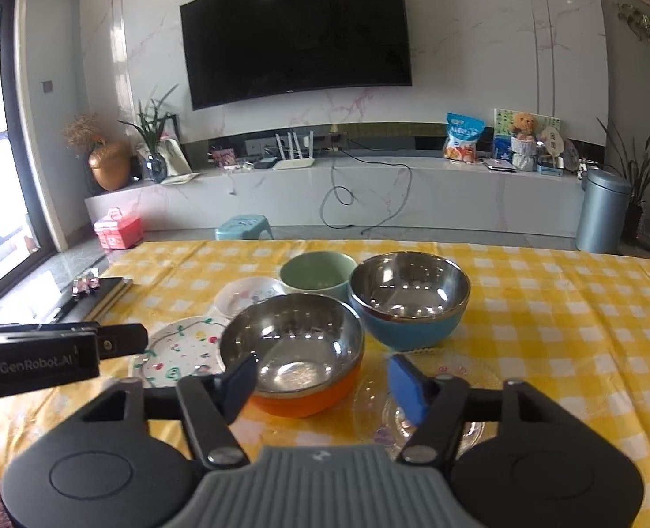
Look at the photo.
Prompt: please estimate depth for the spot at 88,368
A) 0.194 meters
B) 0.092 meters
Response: B) 0.092 meters

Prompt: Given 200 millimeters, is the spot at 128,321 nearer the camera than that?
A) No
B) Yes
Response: A) No

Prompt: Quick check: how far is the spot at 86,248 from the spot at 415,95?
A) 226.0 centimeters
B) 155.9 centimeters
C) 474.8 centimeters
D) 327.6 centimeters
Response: A) 226.0 centimeters

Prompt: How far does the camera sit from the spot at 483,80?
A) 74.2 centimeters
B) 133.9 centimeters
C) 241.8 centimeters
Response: B) 133.9 centimeters

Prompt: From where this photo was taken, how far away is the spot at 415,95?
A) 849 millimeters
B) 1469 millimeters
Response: B) 1469 millimeters

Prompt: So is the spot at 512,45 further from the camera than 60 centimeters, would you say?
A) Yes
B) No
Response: A) Yes

